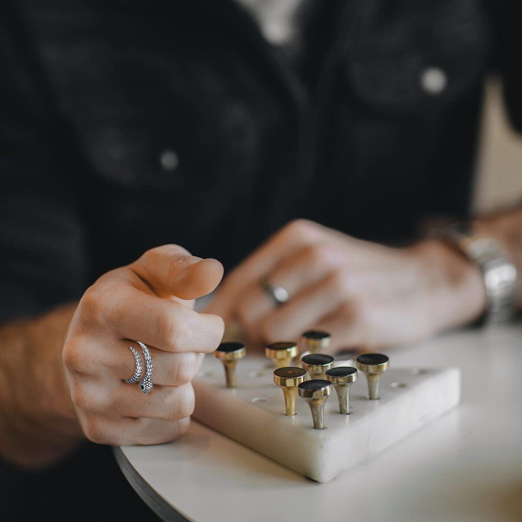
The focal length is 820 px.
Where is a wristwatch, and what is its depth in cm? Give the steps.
Position in the image: (490, 270)
Opposite edges: (463, 222), (511, 317)
Apparent size = sqrt((511 - 463)^2 + (317 - 222)^2) = 106 px
Physical size ≈ 7.9 cm
Distance from the camera = focal length * physical size / apparent size = 820 * 7.9 / 106 = 61.1 cm
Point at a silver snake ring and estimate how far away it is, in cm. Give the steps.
Position in the image: (148, 370)
Opposite edges: (142, 342), (147, 392)
Apparent size = sqrt((147 - 142)^2 + (392 - 342)^2) = 50 px
Physical size ≈ 2.4 cm
Distance from the camera = focal length * physical size / apparent size = 820 * 2.4 / 50 = 39.4 cm
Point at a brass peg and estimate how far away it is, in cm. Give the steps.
Position in the image: (289, 385)
Opposite edges: (289, 366), (289, 415)
Apparent size = 415 - 366 = 49 px
Physical size ≈ 2.3 cm
Distance from the camera = focal length * physical size / apparent size = 820 * 2.3 / 49 = 38.5 cm
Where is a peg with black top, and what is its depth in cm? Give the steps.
Position in the image: (316, 399)
Opposite edges: (313, 379), (319, 429)
Apparent size = sqrt((319 - 313)^2 + (429 - 379)^2) = 50 px
Physical size ≈ 2.2 cm
Distance from the camera = focal length * physical size / apparent size = 820 * 2.2 / 50 = 36.1 cm
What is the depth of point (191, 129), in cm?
75.4
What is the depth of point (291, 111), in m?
0.748
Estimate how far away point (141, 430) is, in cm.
40.2
